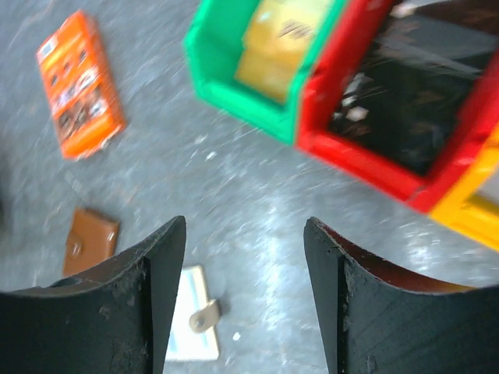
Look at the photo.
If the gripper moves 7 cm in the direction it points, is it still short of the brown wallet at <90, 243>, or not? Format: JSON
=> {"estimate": true}
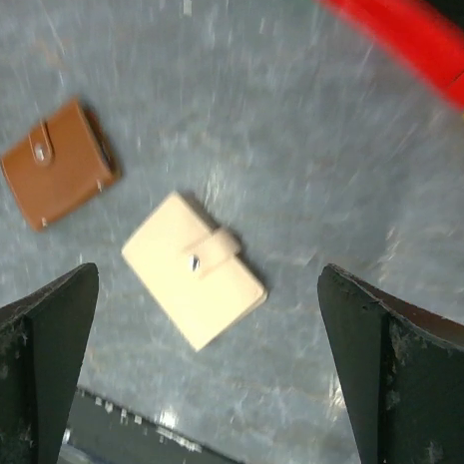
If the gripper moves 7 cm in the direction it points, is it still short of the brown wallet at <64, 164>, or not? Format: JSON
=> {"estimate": true}
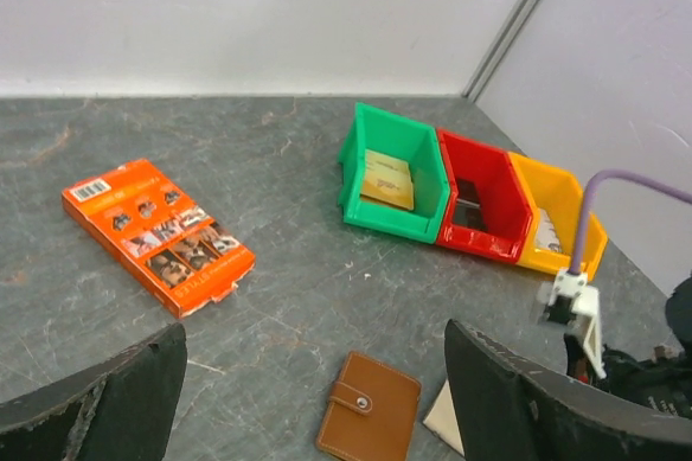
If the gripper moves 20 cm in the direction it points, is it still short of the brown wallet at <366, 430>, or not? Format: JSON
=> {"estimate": false}
